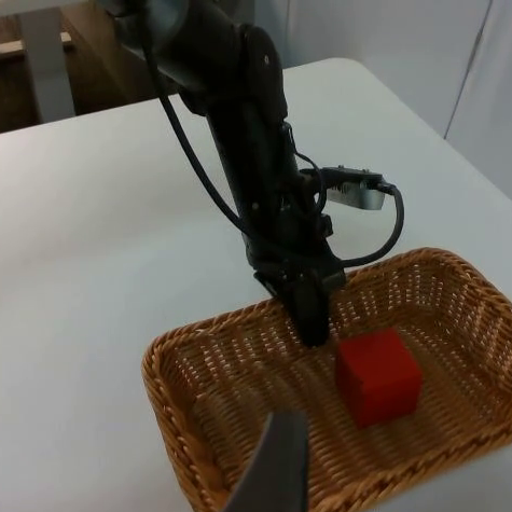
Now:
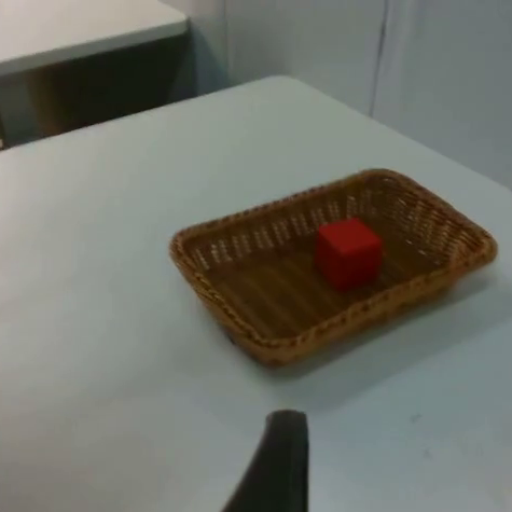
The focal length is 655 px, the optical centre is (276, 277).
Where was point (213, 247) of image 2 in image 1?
[206, 353]
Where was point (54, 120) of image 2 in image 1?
[106, 26]
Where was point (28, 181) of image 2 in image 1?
[19, 188]
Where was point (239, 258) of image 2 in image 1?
[241, 364]
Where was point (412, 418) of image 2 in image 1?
out of view
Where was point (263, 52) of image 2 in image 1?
[335, 23]
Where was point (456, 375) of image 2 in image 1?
out of view
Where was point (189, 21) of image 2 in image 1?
out of view
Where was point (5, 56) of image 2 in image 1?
out of view
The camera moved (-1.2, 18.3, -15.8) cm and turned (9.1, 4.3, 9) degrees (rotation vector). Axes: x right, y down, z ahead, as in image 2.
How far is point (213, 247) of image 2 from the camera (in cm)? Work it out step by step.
Match in image 1: (206, 353)
Lens distortion: small
Corrected for the turn = (206, 353) rotated by (-9.1, -4.3, -9) degrees = (174, 477)
Disparity in y = 477 - 247 = 230 px
Pixels from centre = 477 - 277 = 200 px
Depth = (focal length * move down - pixels from centre * move ahead) / disparity = (655 * 18.3 - 200 * (-15.8)) / 230 = (11986.5 - (-3160)) / 230 = 15146.5 / 230 = 65.9 cm
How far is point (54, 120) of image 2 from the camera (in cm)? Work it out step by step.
Match in image 1: (106, 26)
Lens distortion: small
Corrected for the turn = (106, 26) rotated by (-9.1, -4.3, -9) degrees = (32, 167)
Disparity in y = 167 - 120 = 47 px
Pixels from centre = 167 - 277 = -110 px
Depth = (focal length * move down - pixels from centre * move ahead) / disparity = (655 * 18.3 - (-110) * (-15.8)) / 47 = (11986.5 - 1738) / 47 = 10248.5 / 47 = 218.1 cm
